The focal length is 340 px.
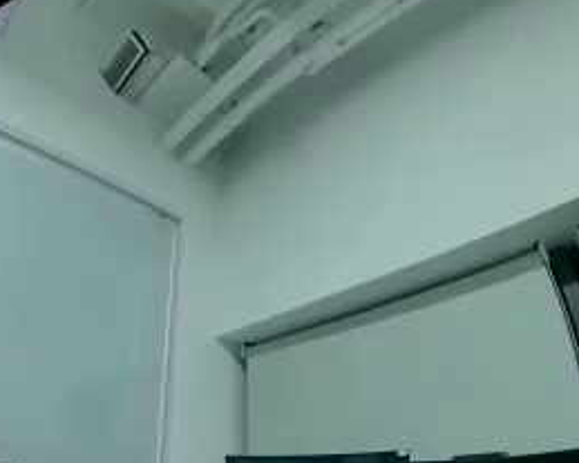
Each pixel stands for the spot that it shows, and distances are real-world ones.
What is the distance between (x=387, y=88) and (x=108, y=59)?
151.5cm

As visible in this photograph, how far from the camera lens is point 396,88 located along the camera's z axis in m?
1.561

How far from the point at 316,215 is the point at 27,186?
119.0 cm

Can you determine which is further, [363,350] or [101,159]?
[101,159]

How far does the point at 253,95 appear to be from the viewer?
168.7 cm

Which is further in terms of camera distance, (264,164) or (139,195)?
(264,164)

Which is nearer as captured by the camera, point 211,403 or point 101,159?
point 211,403

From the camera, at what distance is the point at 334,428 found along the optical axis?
44.64 inches

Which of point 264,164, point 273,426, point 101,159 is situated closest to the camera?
point 273,426

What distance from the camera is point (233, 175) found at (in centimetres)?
209.4

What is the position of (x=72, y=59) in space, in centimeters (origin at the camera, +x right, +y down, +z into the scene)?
(-111.0, -103.5, 161.4)

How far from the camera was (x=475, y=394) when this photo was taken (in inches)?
37.37

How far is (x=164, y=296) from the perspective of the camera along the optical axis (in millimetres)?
1399

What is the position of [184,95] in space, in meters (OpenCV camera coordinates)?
(-0.546, -0.785, 1.855)

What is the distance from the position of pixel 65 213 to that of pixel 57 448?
2.983 ft

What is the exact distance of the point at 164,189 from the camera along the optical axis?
170.7 cm

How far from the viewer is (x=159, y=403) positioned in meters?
1.124

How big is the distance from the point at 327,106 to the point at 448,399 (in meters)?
1.442

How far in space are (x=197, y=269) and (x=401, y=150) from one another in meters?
1.038

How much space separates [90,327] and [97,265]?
10.63 inches

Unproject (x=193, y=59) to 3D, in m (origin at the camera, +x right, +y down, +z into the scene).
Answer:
(-0.466, -0.952, 1.779)

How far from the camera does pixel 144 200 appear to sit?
1.536 m

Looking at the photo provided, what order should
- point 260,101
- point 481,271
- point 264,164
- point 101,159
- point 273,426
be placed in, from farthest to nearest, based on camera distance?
point 264,164 > point 260,101 > point 101,159 > point 273,426 > point 481,271
